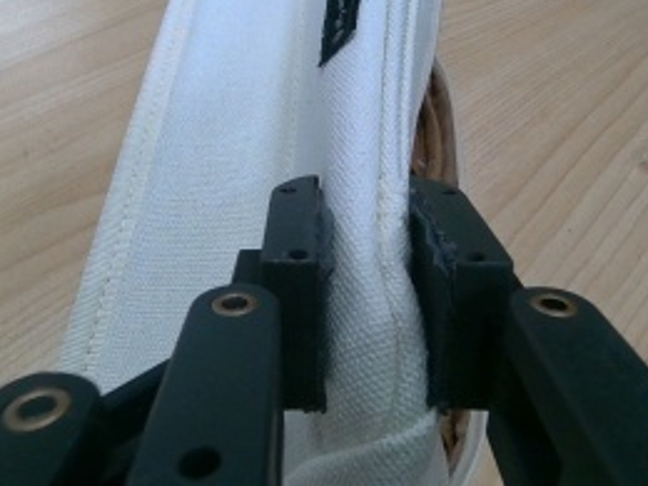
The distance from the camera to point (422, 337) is 9 centimeters.
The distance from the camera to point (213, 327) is 7 centimeters.
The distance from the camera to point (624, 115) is 25 centimeters.
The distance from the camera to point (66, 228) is 18 centimeters.
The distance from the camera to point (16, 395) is 6 centimeters.
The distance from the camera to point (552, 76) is 26 centimeters.
